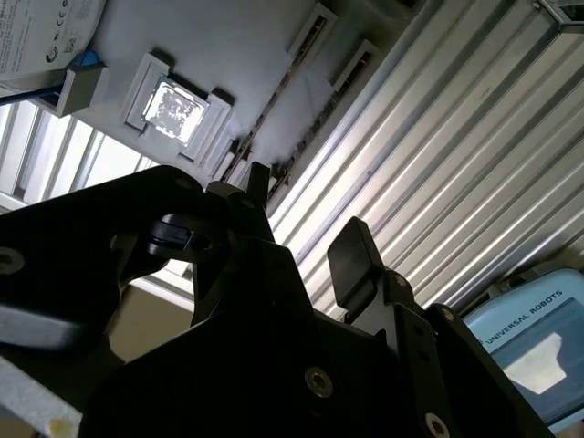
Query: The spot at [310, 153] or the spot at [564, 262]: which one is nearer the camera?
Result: Should be the spot at [310, 153].
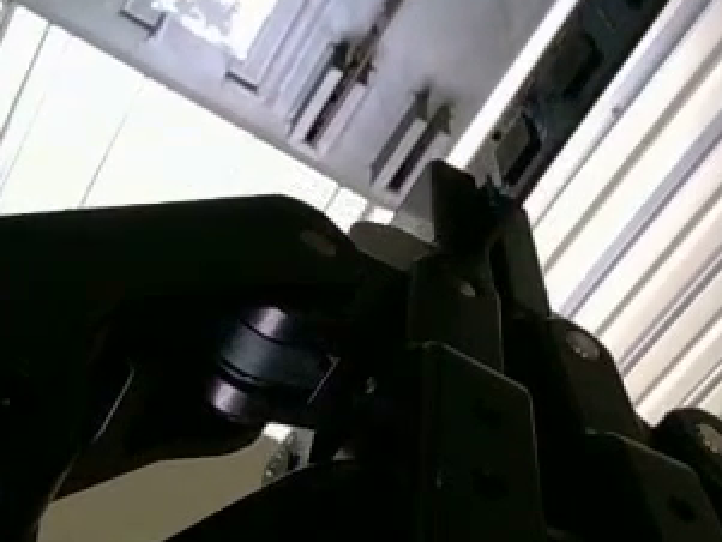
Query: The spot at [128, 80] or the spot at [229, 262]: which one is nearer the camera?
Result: Should be the spot at [229, 262].
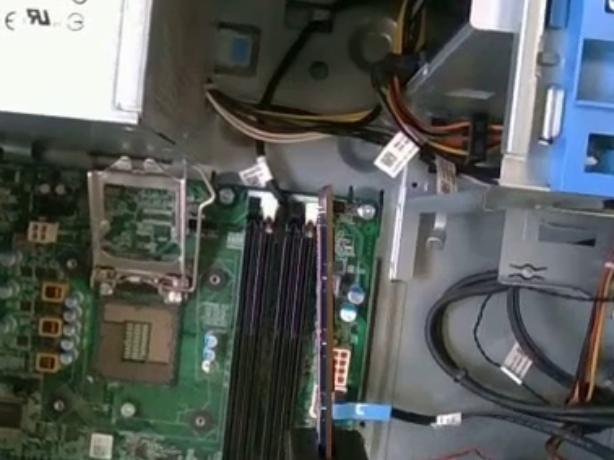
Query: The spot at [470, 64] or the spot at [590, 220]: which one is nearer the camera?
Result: Should be the spot at [470, 64].
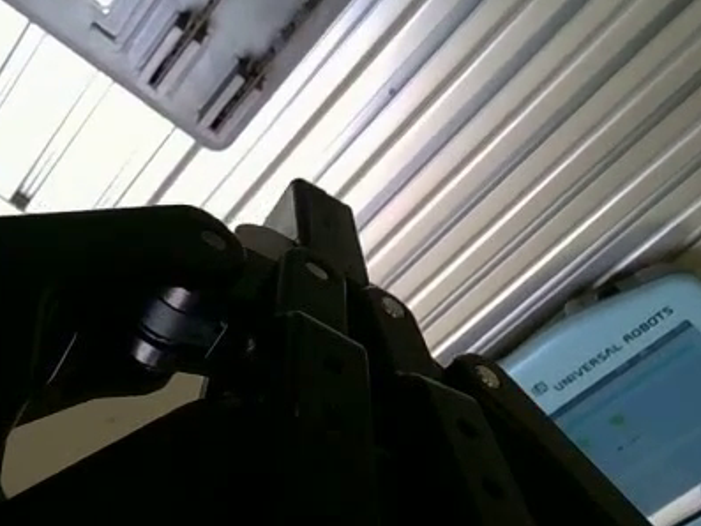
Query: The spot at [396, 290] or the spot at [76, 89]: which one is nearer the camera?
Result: Should be the spot at [76, 89].
